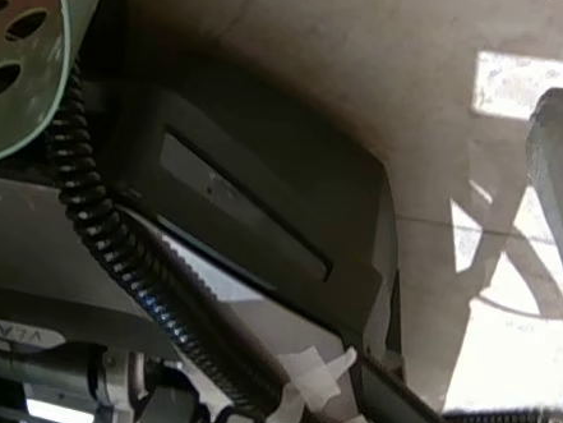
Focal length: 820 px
What's farther from the viewpoint: pixel 91,270 or pixel 400,141?
pixel 400,141

Depth to pixel 254,139, please. Give it in cm. Just the number.
51.1

Measure pixel 1,289 to pixel 400,141, straight line. Give it in cm. Just the number.
33.1

Give an estimate of the distance between pixel 91,270 and pixel 216,78. Give it in cm. Just the number.
20.8

Tell me the distance from the viewpoint to pixel 4,292. Give it in cm. Just the number.
45.0

how far is it pixel 254,139 to pixel 181,343
Give it in cm. Just the number.
15.7

What is the depth value of pixel 1,289 (cm)? Just the number.
45.0

How far off is pixel 181,343 from whoever took this picture (cm)? Just the number.
40.1

